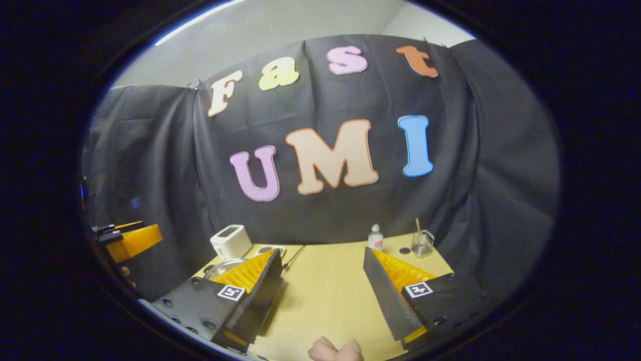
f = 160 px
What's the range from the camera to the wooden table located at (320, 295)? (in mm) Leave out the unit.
443
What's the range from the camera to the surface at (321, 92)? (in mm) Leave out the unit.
631
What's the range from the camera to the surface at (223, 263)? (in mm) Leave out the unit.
456
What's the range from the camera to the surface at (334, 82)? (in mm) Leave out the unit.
613
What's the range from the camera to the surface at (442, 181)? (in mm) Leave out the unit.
619
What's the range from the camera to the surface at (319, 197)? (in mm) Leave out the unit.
738
